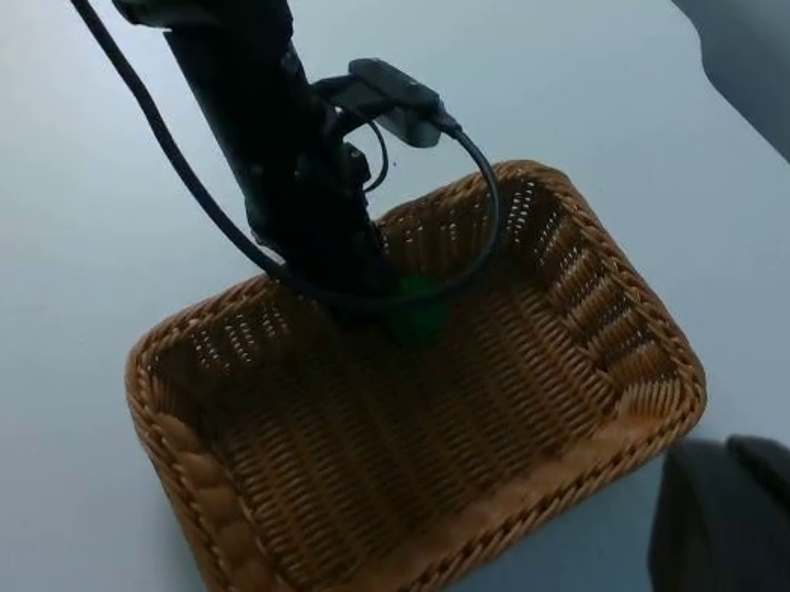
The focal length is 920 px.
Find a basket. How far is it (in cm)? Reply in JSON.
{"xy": [198, 473], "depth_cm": 49.8}
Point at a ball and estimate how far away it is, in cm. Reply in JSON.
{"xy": [416, 314], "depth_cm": 56.8}
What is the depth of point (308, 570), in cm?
51.5
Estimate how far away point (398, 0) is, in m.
0.714
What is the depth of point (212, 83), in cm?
41.4
